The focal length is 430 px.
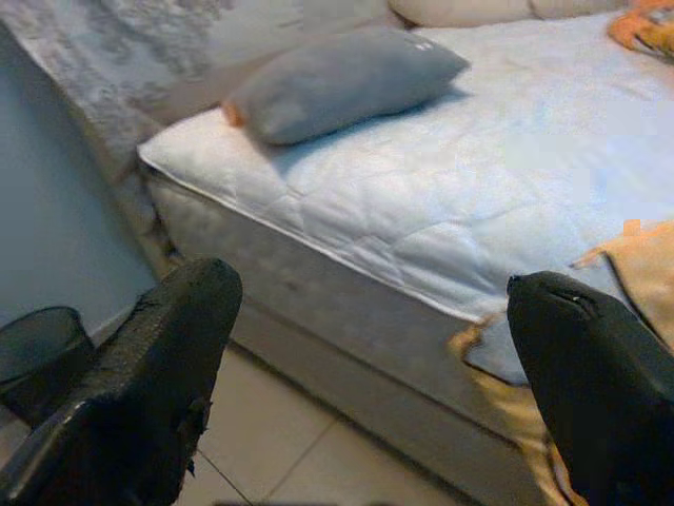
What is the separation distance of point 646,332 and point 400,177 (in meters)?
0.558

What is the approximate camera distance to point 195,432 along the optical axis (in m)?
0.075

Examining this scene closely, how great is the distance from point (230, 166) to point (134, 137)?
1.087 ft

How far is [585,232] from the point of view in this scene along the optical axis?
447 millimetres

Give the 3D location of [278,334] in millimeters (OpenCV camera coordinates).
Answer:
(-134, 177, 930)

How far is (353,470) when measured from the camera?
34.14 inches

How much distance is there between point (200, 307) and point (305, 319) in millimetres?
731

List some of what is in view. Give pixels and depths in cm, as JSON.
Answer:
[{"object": "white mattress", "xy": [422, 211], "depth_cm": 55.5}]

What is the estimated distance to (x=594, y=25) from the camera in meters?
1.110

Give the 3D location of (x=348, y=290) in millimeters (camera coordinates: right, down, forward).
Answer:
(11, 57, 649)

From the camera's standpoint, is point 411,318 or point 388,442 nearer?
point 411,318

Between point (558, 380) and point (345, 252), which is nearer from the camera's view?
point (558, 380)

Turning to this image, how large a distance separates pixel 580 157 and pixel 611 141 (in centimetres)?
6.0

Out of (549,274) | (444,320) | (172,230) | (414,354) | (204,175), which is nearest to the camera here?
(549,274)

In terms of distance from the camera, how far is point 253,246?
797 mm

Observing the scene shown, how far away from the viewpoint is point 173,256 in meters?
1.150

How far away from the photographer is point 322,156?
716 millimetres

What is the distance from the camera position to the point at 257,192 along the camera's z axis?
0.730m
